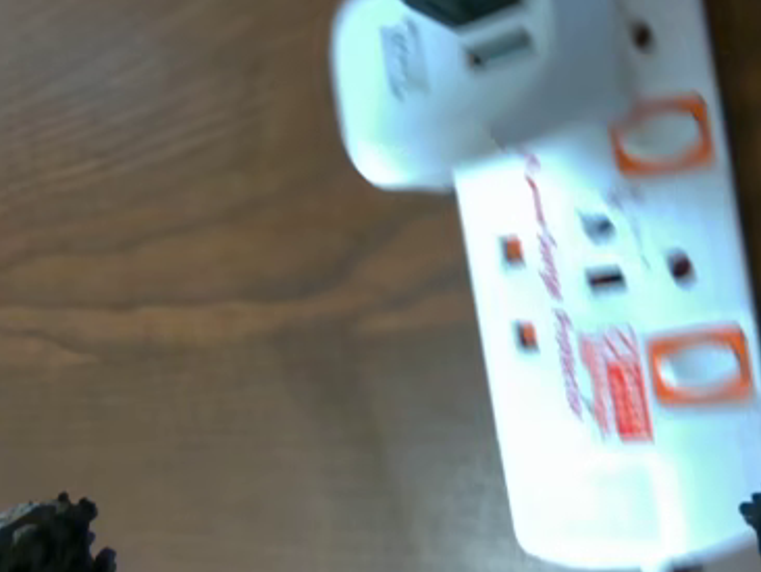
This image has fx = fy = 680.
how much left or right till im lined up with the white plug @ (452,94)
right by 10 mm

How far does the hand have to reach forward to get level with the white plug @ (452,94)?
approximately 76 mm

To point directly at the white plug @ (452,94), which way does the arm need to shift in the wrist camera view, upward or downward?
up

